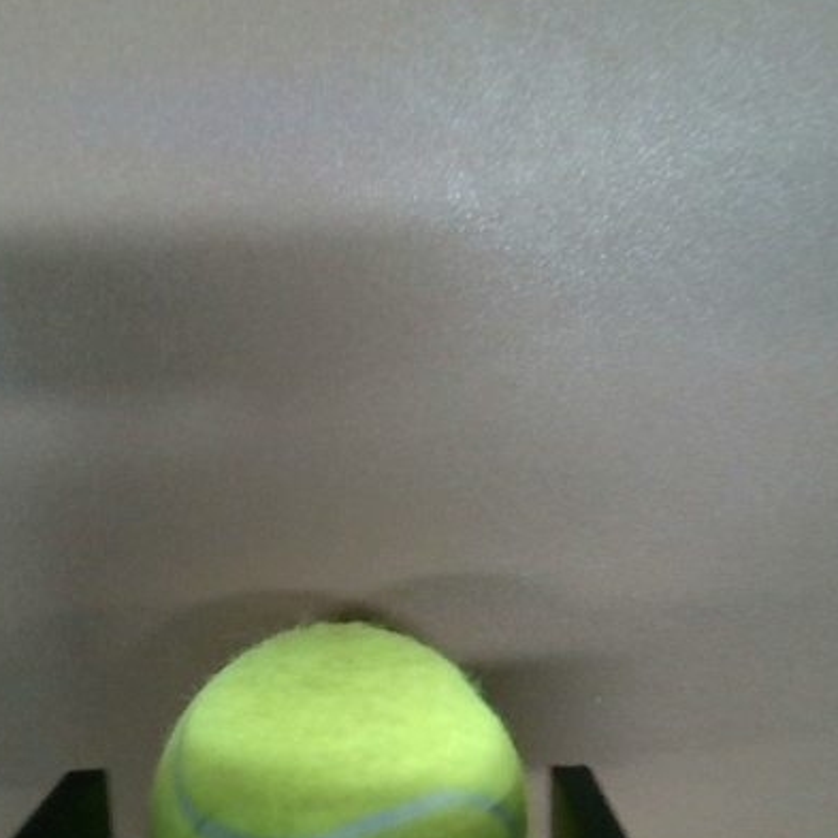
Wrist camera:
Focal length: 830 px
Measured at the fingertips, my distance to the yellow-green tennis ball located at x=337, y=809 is 5 cm.
